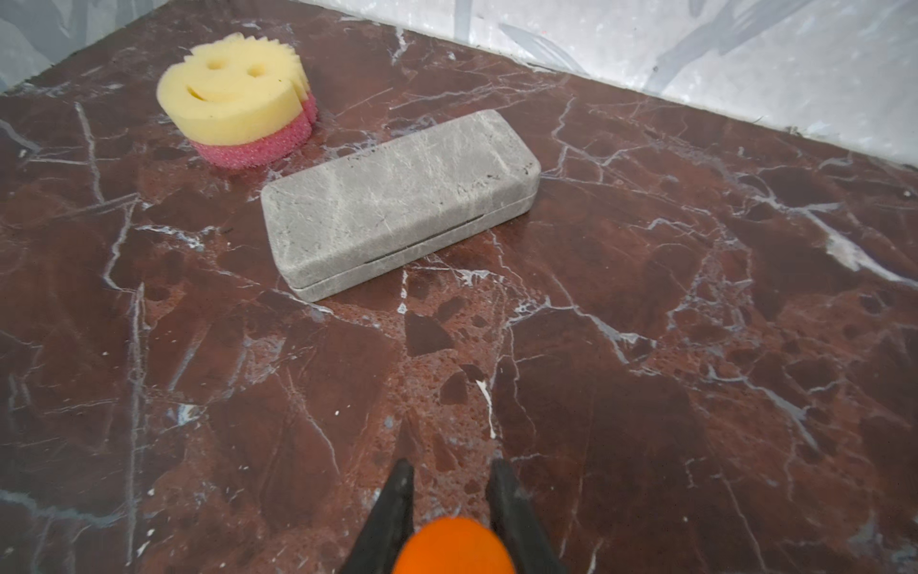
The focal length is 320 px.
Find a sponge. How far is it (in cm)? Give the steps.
Location: (237, 98)
Opposite edges: (176, 125), (305, 76)
Apparent span = sqrt((305 - 176)**2 + (125 - 76)**2) = 138 px
Physical span ~ 9.4 cm
Distance = focal length * physical span / apparent span = 320 * 9.4 / 138 = 21.8 cm
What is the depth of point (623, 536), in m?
0.139
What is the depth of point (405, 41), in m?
0.326
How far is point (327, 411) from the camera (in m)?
0.165
